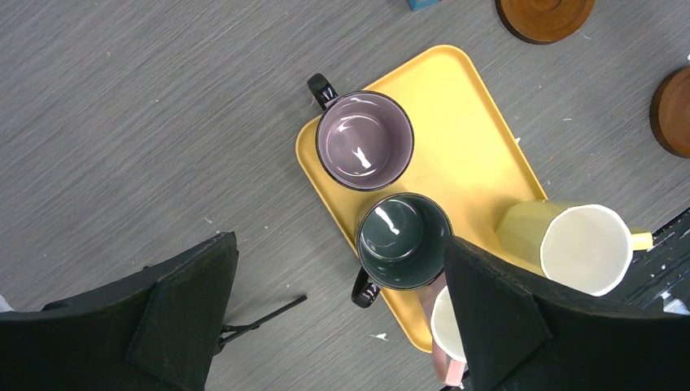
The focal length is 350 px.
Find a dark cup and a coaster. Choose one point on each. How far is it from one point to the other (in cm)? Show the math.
Dark cup: at (365, 136), depth ≈ 39.7 cm
Coaster: at (539, 20), depth ≈ 39.1 cm
Offset in the image plane ≈ 23.5 cm
Depth offset = 39.7 − 39.1 = 0.6 cm
Straight-line distance = √(offset in the image plane² + depth offset²) = √(23.5² + 0.6²) = 23.5 cm
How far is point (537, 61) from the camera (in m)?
0.403
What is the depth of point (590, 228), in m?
0.309
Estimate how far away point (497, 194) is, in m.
0.411
